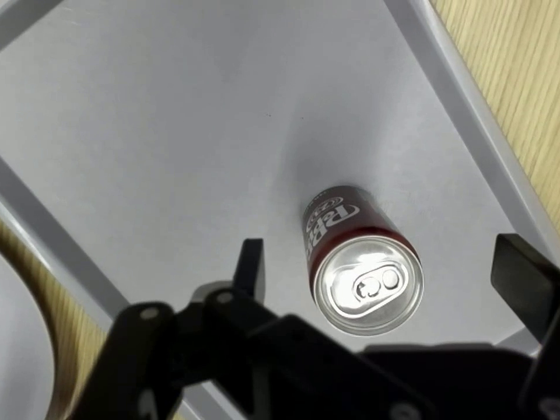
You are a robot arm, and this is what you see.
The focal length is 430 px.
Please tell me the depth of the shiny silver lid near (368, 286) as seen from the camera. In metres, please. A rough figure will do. The shiny silver lid near (368, 286) sits about 0.20 m away.
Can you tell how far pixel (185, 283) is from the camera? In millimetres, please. I'd say 320 mm.
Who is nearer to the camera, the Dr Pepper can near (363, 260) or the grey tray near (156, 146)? The nearer one is the Dr Pepper can.
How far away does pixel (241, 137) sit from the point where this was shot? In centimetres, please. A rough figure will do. 29 cm or so.
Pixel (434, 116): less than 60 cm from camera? yes
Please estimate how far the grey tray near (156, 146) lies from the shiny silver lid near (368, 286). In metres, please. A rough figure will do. Approximately 0.17 m.
